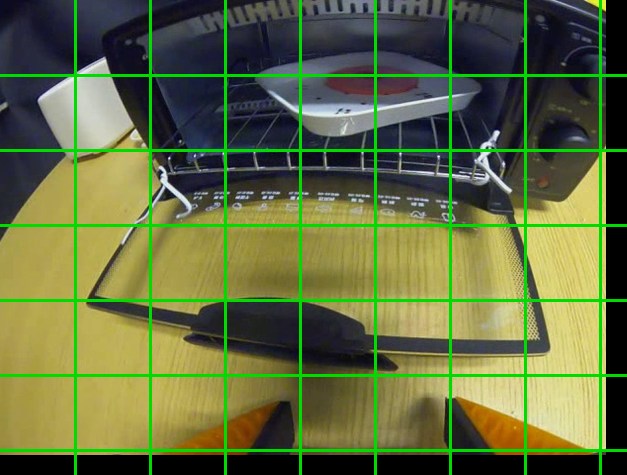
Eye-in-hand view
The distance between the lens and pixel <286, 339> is 153 mm.
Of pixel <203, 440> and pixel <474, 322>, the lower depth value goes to pixel <203, 440>.
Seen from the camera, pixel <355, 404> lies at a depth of 149 mm.
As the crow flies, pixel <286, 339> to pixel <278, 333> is 6 mm.
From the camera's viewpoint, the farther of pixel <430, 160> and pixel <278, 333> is pixel <430, 160>.
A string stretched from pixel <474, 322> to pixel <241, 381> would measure 145 mm.
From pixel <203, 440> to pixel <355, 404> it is 89 mm.
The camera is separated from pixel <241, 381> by 172 mm.
